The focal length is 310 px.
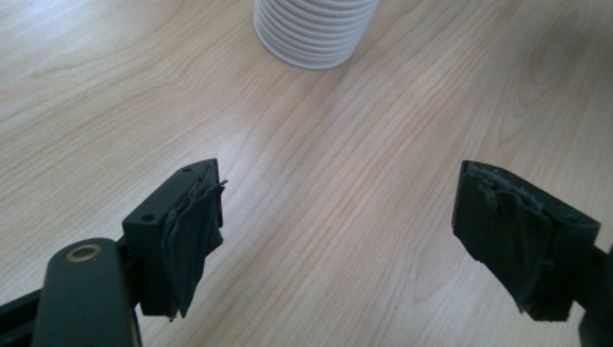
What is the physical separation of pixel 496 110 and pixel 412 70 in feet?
0.22

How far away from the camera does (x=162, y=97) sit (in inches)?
6.73

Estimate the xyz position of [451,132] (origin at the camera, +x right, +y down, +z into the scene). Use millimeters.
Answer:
(97, -28, 208)

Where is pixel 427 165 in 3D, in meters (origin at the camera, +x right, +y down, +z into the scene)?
(0.075, -0.005, 0.194)

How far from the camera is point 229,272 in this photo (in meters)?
0.15

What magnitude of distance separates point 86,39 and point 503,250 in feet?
0.72

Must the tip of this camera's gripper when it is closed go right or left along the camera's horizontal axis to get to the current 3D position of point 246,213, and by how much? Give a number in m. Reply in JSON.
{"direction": "left", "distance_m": 0.040}

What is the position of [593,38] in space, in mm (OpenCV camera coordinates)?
(265, -125, 289)

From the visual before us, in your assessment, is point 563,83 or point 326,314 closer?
point 326,314

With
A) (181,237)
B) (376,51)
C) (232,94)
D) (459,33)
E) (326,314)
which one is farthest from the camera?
(459,33)

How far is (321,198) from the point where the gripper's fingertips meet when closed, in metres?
0.06

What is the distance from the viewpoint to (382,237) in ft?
0.56

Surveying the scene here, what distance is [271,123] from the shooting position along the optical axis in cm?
18.0

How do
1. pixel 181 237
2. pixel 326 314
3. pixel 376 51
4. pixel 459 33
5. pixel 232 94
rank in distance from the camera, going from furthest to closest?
1. pixel 459 33
2. pixel 376 51
3. pixel 232 94
4. pixel 326 314
5. pixel 181 237

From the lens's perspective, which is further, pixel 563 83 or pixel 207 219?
pixel 563 83

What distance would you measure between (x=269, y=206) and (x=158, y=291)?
95 millimetres

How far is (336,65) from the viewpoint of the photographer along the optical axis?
0.20 metres

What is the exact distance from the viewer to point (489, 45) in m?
0.25

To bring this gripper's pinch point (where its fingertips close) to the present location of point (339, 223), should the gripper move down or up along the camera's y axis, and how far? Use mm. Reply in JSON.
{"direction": "down", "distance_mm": 24}

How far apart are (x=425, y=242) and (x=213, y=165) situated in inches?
5.15

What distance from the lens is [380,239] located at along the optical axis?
16.9 cm

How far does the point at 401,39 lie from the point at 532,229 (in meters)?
0.20

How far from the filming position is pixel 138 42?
0.590 feet

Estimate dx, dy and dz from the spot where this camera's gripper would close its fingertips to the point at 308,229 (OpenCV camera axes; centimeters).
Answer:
(-0.9, 2.7, 5.1)

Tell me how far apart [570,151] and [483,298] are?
0.14 metres

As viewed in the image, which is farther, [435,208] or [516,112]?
[516,112]

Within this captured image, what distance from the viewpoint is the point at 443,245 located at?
0.578 feet
